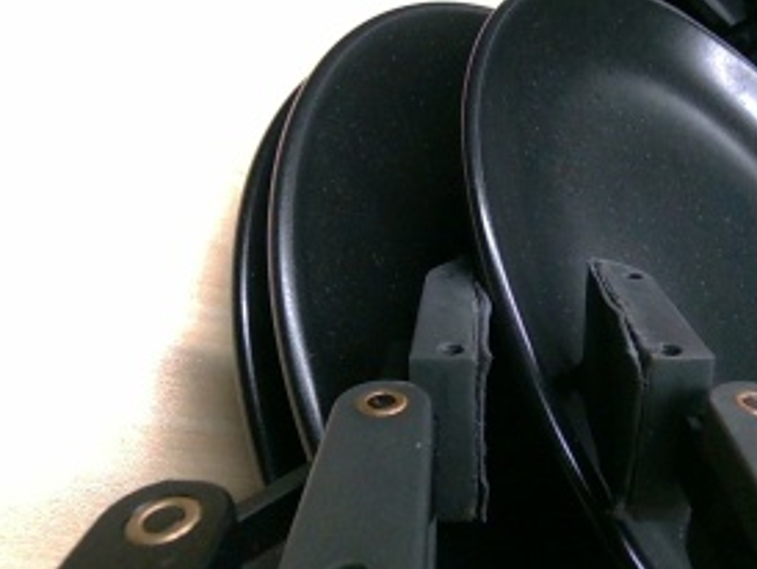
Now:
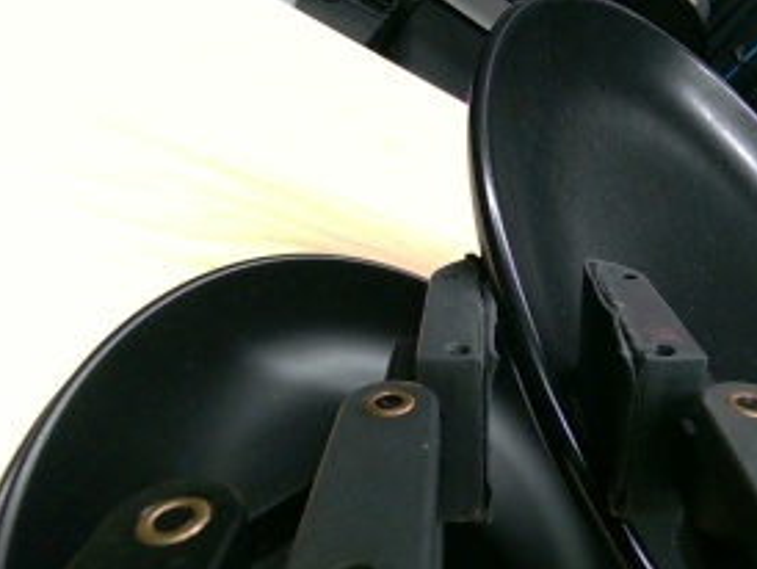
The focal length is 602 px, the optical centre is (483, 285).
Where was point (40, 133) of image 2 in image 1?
out of view
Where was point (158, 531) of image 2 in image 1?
on the gripper
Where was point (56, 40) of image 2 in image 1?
out of view
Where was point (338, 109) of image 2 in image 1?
out of view
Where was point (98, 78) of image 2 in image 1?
out of view
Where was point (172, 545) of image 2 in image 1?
on the gripper
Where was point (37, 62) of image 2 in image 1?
out of view
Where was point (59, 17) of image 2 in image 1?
out of view
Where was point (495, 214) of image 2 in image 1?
moved
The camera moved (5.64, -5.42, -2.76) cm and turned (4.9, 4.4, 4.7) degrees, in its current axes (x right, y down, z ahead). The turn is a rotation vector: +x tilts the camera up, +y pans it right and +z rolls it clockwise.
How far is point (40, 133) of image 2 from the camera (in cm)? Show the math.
In image 1: out of view, so can't triangulate
Estimated depth ≈ 22.7 cm
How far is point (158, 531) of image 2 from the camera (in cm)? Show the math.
In image 1: it moves with the camera, so can't triangulate
Estimated depth ≈ 5.6 cm
